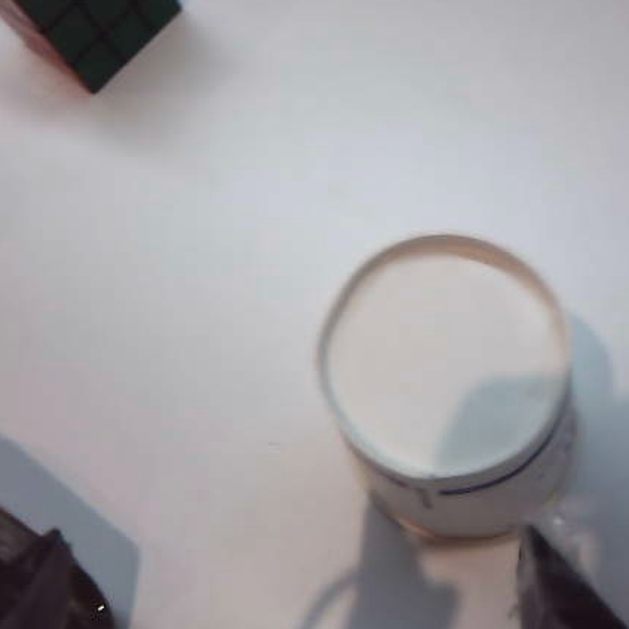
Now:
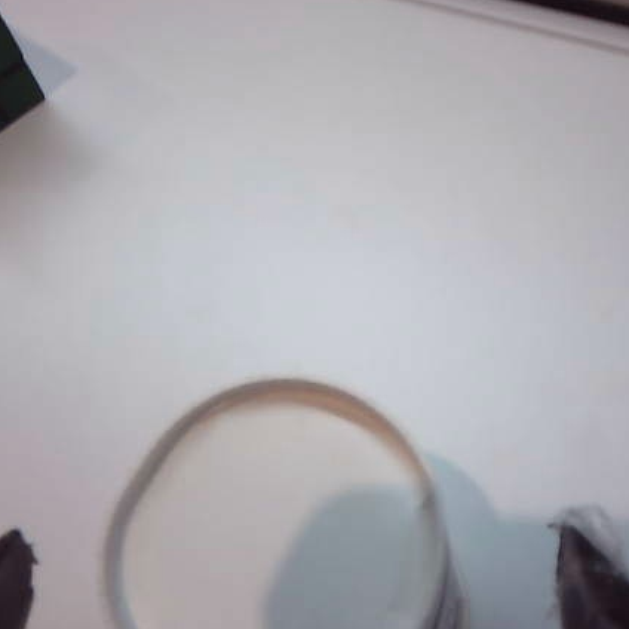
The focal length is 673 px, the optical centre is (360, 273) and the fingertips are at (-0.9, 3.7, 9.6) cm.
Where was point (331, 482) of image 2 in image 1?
[479, 311]
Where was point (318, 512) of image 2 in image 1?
[471, 332]
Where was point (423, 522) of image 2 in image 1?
[552, 337]
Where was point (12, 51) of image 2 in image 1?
out of view
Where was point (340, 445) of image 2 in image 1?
[484, 284]
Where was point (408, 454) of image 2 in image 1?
[539, 288]
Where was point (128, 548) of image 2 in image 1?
[333, 360]
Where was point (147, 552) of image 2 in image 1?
[347, 362]
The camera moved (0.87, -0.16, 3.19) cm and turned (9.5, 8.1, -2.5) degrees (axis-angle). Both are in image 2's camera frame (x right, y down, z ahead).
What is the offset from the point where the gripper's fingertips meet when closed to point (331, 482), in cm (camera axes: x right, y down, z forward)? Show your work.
Same point in image 1: (479, 311)
Lens distortion: small
Corrected for the turn = (479, 311) rotated by (-9.5, -8.1, 2.5) degrees = (380, 427)
Parallax in y = 427 − 482 = -55 px
Pixels from centre = 427 − 273 = 154 px
Depth = (focal length × move down − pixels from centre × move ahead) ÷ parallax = (673 × (-0.16) − 154 × 3.19) ÷ (-55) = (-107.68 − 491.26) ÷ (-55) = -598.94 ÷ (-55) = 10.9 cm
Right of the camera = (x − centre x) × depth ÷ focal length = (331 − 360) × 10.9 ÷ 673 = -0.5 cm
Down from the camera = (y − centre y) × depth ÷ focal length = (482 − 273) × 10.9 ÷ 673 = 3.4 cm
Offset = (right, down, depth) − fingertips = (-0.5, 3.4, 10.9) − (-0.9, 3.7, 9.6) = (0.4, -0.3, 1.3) cm
Between the fingers? maybe
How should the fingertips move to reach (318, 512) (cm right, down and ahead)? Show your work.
Same point in image 1: (471, 332)
Lens distortion: small
Corrected for the turn = (471, 332) rotated by (-9.5, -8.1, 2.5) degrees = (371, 449)
Parallax in y = 449 − 512 = -63 px
Pixels from centre = 449 − 273 = 176 px
Depth = (focal length × move down − pixels from centre × move ahead) ÷ parallax = (673 × (-0.16) − 176 × 3.19) ÷ (-63) = (-107.68 − 561.44) ÷ (-63) = -669.12 ÷ (-63) = 10.6 cm
Right of the camera = (x − centre x) × depth ÷ focal length = (318 − 360) × 10.6 ÷ 673 = -0.7 cm
Down from the camera = (y − centre y) × depth ÷ focal length = (512 − 273) × 10.6 ÷ 673 = 3.8 cm
Offset = (right, down, depth) − fingertips = (-0.7, 3.8, 10.6) − (-0.9, 3.7, 9.6) = (0.2, 0.1, 1.0) cm
Between the fingers? maybe
